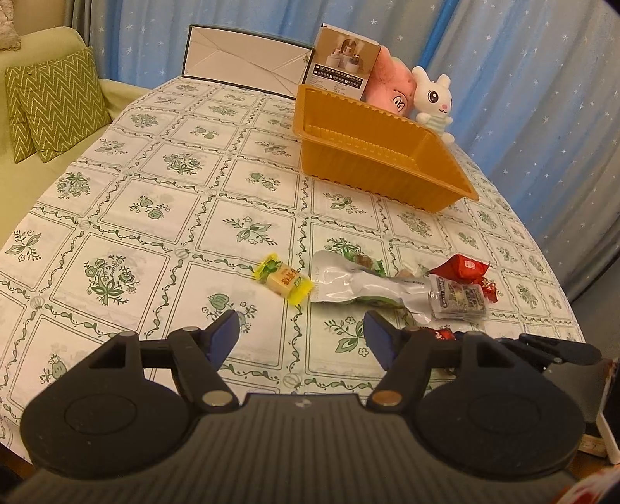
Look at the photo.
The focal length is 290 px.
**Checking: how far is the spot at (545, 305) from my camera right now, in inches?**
Approximately 13.1 inches.

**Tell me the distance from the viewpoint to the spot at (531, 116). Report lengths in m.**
It's roughly 0.687 meters from the lens.

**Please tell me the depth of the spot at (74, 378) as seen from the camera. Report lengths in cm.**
5.3 centimeters.

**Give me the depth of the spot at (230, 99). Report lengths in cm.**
Around 48.7 centimeters.

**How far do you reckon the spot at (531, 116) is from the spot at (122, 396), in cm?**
It comes to 115.3 centimeters.

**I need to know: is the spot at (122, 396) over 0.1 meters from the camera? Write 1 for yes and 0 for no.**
0

